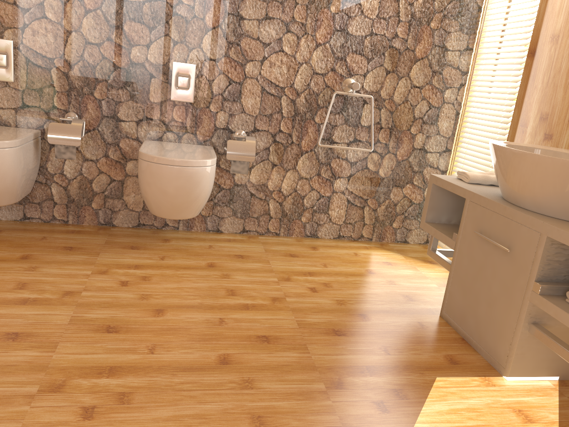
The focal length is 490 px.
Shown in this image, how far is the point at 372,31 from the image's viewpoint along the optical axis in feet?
8.95

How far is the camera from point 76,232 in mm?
2616

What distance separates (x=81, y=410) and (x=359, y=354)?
3.03ft

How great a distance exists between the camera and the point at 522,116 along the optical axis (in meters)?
2.46

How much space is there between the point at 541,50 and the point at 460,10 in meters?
0.61

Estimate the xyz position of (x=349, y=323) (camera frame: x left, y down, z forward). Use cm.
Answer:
(-26, 44, 199)

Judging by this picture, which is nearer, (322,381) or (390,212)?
(322,381)

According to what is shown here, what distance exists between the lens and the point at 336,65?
2.74 metres

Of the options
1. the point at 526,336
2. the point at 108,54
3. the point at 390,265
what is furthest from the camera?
the point at 390,265

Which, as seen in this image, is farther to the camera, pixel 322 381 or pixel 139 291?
pixel 139 291

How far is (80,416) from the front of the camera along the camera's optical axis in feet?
4.22

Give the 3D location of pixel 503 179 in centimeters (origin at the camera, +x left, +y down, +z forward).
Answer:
(-81, -12, 183)

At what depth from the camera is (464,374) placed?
67.8 inches

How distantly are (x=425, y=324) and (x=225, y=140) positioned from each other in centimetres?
144

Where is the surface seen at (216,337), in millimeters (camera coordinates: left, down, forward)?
(242, 442, 1753)

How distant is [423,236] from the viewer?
3.15m

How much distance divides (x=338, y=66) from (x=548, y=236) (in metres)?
1.57

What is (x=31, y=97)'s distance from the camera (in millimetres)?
2492

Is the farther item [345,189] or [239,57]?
[345,189]

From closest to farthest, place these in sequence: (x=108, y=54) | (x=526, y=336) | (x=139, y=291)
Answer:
(x=526, y=336) → (x=139, y=291) → (x=108, y=54)

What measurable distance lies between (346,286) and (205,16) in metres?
1.55

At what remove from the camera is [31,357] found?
1.51 metres

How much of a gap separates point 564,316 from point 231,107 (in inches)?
74.1
